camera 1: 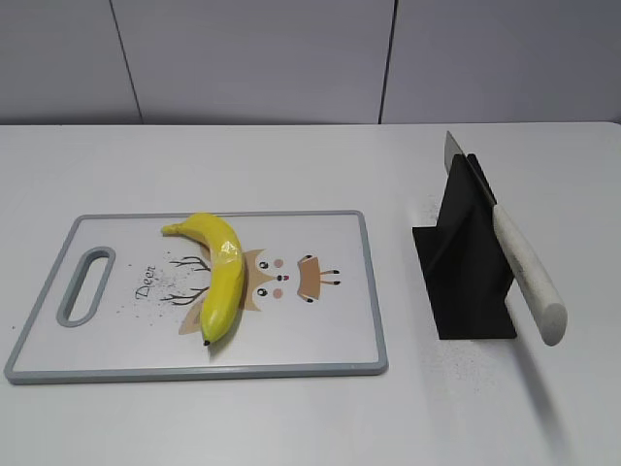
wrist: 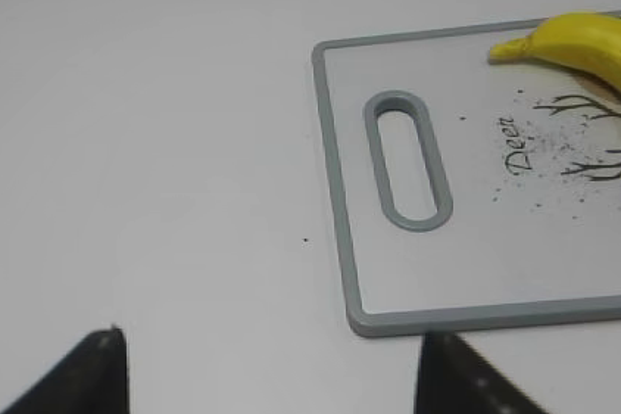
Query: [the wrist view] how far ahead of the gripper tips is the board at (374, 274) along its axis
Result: That'd be 24.7 cm.
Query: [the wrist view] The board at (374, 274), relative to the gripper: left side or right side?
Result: Looks like right.
